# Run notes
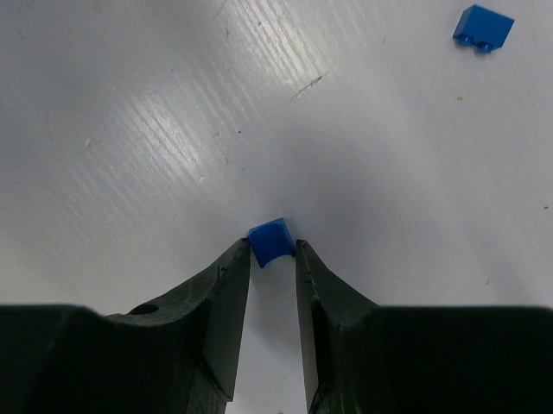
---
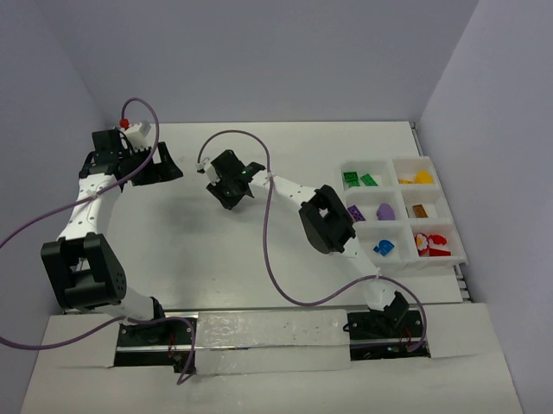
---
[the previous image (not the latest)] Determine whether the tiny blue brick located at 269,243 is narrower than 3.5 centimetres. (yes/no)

Yes

